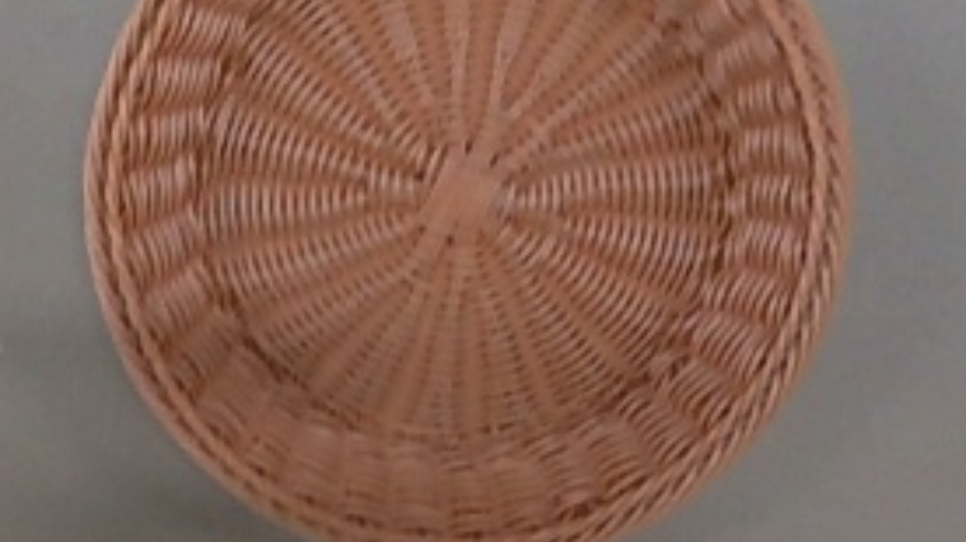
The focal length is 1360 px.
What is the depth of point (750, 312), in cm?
54.6
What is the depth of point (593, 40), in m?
0.547
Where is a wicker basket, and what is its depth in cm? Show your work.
Location: (470, 145)
Opposite edges: (89, 187), (848, 187)
Span in pixels = 848 - 89 = 759 px
True span ≈ 28.8 cm
Depth = focal length × true span / span in pixels = 1360 × 28.8 / 759 = 51.6 cm
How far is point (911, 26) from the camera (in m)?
0.561
